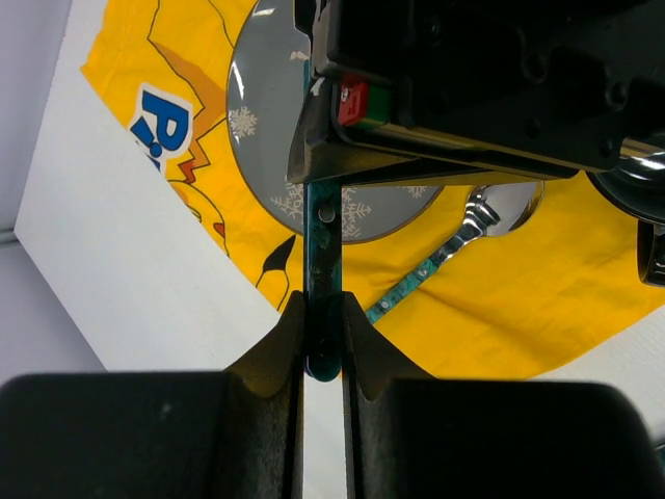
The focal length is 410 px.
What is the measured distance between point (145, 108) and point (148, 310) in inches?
9.93

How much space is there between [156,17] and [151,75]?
56 millimetres

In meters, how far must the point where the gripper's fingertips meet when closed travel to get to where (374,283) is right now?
0.199

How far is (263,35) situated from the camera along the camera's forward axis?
33.4 cm

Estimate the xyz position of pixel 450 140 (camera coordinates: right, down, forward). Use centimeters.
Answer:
(2.0, -1.9, 6.9)

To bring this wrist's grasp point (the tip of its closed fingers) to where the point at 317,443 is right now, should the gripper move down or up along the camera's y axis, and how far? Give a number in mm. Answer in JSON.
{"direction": "down", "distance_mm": 187}

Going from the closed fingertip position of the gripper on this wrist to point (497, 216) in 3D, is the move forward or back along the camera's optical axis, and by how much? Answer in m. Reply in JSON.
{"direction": "forward", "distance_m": 0.133}

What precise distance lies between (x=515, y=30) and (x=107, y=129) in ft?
1.742

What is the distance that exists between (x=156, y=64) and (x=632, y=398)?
19.92 inches

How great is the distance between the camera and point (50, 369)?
60.7 cm

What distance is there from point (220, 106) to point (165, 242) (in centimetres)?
18.1

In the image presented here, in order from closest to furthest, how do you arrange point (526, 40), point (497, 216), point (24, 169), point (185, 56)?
point (526, 40) < point (497, 216) < point (185, 56) < point (24, 169)

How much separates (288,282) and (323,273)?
10.00 inches

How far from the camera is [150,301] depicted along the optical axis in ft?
1.719

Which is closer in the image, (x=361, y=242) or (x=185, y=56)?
(x=361, y=242)

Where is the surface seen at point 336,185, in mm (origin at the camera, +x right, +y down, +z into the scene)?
(1, -23, 145)

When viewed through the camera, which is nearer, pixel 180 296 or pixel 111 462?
pixel 111 462

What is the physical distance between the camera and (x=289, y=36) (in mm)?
326

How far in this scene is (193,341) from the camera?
19.61 inches

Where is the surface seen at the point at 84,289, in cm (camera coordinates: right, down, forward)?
(-37.0, 5.6, 60.2)

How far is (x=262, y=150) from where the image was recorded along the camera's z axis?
0.362 metres

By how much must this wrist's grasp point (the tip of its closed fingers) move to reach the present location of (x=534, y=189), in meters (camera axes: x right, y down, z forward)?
(0.131, -0.057, 0.107)

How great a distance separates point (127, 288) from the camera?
54.4cm

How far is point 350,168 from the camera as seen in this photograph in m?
0.108

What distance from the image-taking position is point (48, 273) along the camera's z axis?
649 millimetres

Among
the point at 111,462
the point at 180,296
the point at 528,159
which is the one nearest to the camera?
the point at 111,462
